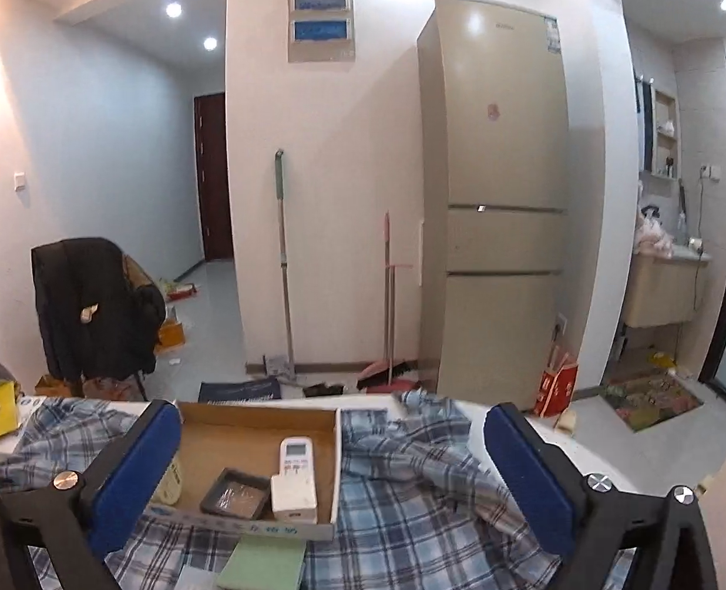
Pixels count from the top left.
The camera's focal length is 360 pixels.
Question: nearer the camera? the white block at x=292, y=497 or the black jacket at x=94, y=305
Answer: the white block

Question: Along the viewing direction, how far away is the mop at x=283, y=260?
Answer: 170.6 cm

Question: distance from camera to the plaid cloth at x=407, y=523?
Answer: 33.2 cm

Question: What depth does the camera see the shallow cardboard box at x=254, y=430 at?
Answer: 46.0 cm

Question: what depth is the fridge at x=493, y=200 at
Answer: 121.6 cm

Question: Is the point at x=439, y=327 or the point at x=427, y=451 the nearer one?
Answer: the point at x=427, y=451

